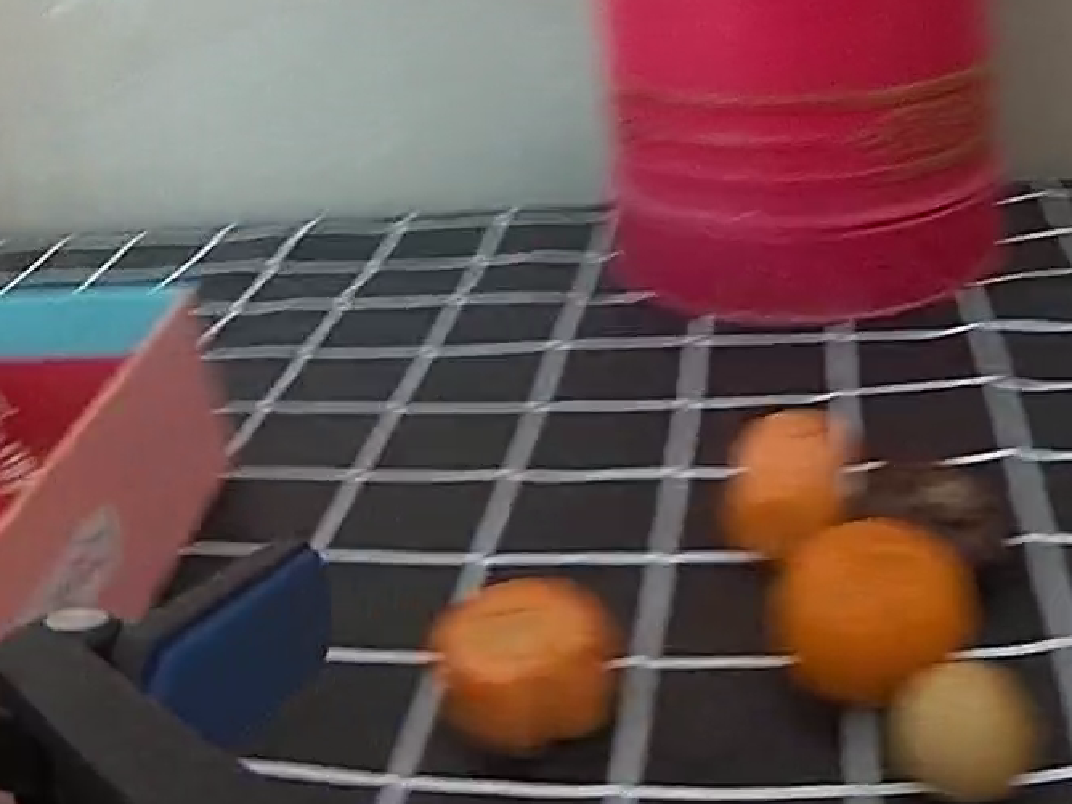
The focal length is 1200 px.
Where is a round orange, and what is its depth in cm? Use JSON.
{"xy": [788, 459], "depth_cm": 27.7}
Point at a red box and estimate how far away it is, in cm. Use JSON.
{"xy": [66, 474], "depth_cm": 23.0}
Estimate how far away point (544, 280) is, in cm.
44.5
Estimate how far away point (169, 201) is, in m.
0.55
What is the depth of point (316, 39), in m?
0.52
